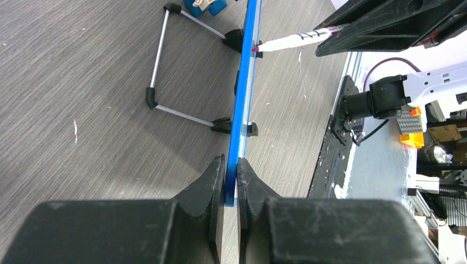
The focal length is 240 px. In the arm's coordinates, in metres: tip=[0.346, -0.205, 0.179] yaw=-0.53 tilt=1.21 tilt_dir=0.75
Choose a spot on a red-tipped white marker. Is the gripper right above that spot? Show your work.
Red-tipped white marker: at (296, 40)
Where the gripper would land: (145, 175)
Error right in the picture ≈ 0.060 m
Error up in the picture ≈ 0.106 m
Picture right, in the arm's axes = (cos(yaw), sin(yaw)) = (cos(-0.53), sin(-0.53)) = (0.863, -0.506)
Picture up, in the arm's axes = (-sin(yaw), cos(yaw)) = (0.506, 0.863)
Move = error right × picture right + error up × picture up = 0.060 × (0.863, -0.506) + 0.106 × (0.506, 0.863) = (0.105, 0.061) m
New position = tip + move = (0.346, -0.205) + (0.105, 0.061) = (0.451, -0.144) m
Length of the move = √(0.105² + 0.061²) = 0.121 m
Lined up (within 0.02 m)? 0.121 ≥ 0.02, so no
